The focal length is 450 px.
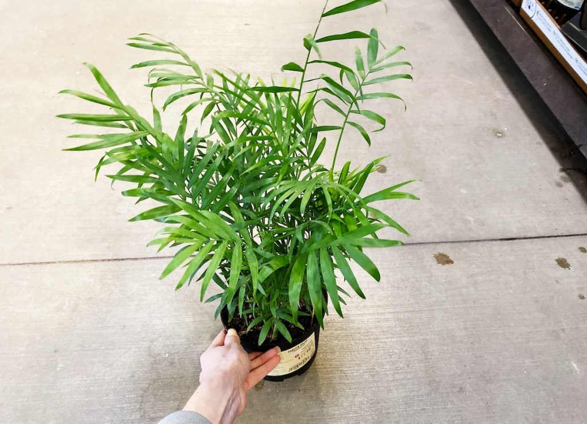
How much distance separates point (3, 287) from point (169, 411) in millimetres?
667

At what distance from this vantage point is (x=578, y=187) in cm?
164

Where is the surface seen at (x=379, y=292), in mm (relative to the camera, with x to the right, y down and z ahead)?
(259, 242, 1371)

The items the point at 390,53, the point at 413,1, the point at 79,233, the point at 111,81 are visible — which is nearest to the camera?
the point at 390,53

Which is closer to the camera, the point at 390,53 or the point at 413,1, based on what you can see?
the point at 390,53

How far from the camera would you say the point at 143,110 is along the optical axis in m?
1.90

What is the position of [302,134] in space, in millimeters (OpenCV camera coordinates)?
(15, -133, 775)

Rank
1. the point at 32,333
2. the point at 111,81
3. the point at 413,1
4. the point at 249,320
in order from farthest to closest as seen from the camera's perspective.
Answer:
the point at 413,1
the point at 111,81
the point at 32,333
the point at 249,320

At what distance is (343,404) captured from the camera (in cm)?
116

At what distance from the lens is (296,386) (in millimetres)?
1195

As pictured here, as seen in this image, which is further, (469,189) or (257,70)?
(257,70)

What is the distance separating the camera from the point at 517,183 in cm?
165

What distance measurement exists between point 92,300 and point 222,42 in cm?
146

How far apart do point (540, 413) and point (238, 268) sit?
0.94 metres

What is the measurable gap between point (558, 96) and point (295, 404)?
4.95 ft

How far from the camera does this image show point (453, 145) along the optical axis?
1.78 meters

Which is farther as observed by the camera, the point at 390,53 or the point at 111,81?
the point at 111,81

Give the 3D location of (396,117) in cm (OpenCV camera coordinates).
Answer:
(43, -40, 189)

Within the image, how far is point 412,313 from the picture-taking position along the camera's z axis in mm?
1321

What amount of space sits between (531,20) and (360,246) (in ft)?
5.82

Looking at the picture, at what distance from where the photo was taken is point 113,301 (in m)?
1.34

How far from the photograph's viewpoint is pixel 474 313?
1.32 metres

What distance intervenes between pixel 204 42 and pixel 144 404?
173 cm
